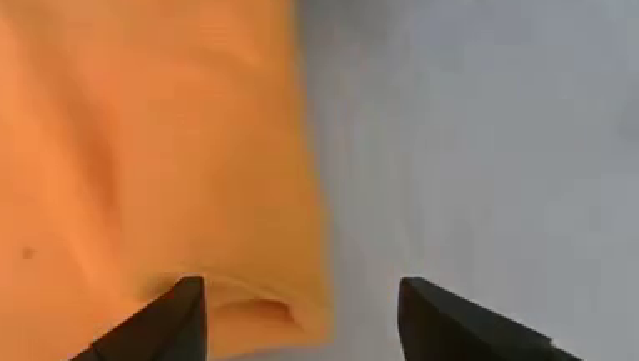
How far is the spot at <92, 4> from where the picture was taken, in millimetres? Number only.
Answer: 199
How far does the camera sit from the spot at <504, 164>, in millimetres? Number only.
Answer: 202
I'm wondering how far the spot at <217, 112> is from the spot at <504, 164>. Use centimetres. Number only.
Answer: 10.4
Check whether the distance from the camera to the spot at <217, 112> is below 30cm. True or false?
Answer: true
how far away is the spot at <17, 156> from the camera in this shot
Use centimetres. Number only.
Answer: 17.7
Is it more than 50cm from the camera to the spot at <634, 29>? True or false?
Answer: false
